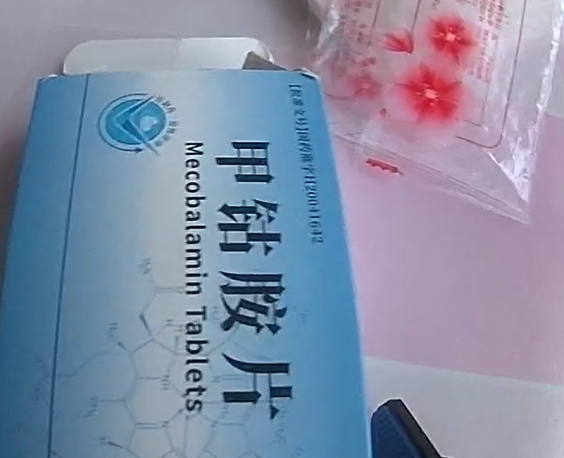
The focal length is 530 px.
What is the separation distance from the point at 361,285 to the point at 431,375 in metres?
0.029

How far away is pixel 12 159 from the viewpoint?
0.138 metres

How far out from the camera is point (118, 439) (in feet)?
0.259

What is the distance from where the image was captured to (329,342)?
3.67 inches

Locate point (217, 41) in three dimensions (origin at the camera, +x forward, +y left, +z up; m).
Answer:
(0.169, 0.020, 0.063)

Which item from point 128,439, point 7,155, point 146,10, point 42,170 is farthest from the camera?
point 146,10

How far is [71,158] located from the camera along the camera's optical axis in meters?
0.105

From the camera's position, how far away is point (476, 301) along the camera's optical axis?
0.138m

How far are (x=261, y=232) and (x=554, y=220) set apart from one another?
0.351 feet

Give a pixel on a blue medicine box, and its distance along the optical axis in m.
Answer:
(175, 360), 0.087 m

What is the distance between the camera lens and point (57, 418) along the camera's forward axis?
7.9cm

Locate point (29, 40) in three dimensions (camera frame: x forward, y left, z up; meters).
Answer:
(0.162, 0.085, 0.068)

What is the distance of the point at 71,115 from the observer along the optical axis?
111 millimetres

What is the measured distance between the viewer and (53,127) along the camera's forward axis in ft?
0.357

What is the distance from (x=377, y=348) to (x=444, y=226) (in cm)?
4.2

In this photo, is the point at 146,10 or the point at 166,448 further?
the point at 146,10

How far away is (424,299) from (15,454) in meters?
0.104

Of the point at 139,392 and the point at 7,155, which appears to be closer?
the point at 139,392
